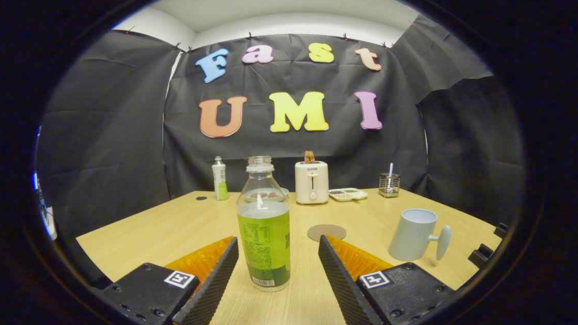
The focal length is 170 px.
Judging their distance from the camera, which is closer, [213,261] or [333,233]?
[213,261]

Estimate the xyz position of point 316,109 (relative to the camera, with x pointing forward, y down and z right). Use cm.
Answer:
(92.9, -36.1, 16.3)

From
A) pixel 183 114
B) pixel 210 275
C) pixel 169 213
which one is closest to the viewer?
pixel 210 275

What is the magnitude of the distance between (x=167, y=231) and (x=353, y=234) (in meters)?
0.448

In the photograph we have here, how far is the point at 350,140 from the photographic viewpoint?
0.914 metres

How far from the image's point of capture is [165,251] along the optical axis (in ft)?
0.675

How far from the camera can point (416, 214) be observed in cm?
21.6

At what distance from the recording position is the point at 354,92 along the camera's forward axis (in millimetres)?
919

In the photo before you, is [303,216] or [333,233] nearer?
[333,233]

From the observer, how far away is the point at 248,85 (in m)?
0.917

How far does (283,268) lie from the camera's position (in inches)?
5.97

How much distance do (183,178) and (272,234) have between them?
3.114 ft

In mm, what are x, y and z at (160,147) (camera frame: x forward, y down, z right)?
(767, -124, -766)

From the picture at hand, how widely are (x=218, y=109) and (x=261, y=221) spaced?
96.5cm

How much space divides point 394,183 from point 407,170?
1.609 feet

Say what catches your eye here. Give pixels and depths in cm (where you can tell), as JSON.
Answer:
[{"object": "table", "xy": [163, 231], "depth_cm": 28.8}, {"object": "cup", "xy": [414, 234], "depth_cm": 17.4}, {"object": "bottle", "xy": [263, 226], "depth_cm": 14.1}, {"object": "coaster", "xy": [326, 232]}]

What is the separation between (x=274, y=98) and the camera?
929 millimetres

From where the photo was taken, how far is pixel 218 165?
2.069 ft
